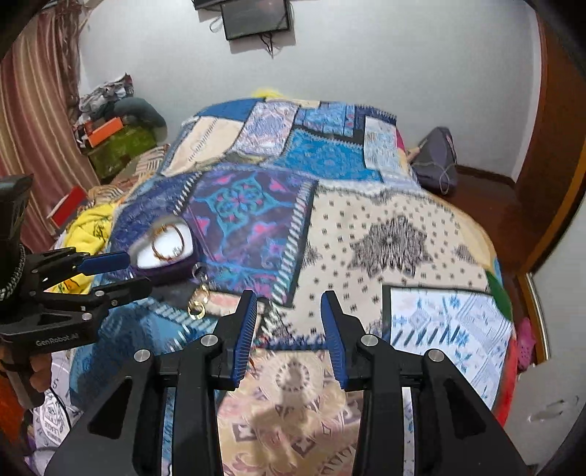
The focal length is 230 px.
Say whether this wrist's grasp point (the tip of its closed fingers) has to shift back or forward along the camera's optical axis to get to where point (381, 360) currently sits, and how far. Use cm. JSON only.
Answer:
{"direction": "back", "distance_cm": 6.4}

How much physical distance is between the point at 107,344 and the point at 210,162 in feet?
1.72

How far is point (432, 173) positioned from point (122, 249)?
1.45 m

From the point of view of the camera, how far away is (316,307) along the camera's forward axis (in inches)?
8.65

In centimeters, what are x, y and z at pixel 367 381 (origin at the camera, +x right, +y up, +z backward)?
(2.8, -4.7, -6.2)

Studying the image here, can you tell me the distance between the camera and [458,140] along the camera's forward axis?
1.17m

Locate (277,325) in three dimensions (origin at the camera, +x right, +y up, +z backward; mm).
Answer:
(-8, -85, -220)

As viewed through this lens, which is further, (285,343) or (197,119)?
(197,119)

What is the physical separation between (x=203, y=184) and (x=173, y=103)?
1.55 metres

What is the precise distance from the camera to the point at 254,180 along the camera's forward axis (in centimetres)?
35.7

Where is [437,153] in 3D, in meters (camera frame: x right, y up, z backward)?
(0.943, 0.553, -1.093)

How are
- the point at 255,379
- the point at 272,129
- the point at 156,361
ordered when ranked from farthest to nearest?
the point at 272,129, the point at 255,379, the point at 156,361

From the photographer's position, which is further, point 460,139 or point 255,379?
point 460,139

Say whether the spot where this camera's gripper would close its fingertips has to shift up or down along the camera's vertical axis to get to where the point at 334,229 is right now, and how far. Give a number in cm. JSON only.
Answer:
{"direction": "up", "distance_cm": 5.3}

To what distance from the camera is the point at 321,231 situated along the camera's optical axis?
0.953 ft

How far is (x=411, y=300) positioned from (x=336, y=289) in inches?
3.25

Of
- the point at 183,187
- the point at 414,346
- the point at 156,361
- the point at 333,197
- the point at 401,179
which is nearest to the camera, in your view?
the point at 156,361

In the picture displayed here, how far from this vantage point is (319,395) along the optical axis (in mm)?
152

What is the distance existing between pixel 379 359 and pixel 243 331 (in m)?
0.05

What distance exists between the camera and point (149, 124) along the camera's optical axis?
4.552ft

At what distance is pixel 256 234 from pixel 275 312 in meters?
0.11

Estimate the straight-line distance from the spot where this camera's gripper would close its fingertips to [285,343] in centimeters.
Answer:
9.2

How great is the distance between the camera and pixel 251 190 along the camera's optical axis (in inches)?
13.38

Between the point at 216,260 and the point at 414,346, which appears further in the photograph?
the point at 216,260

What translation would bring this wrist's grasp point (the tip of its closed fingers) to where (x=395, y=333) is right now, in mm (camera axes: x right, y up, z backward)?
(87, -36, -25)

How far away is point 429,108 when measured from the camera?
1.08 m

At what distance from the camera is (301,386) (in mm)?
163
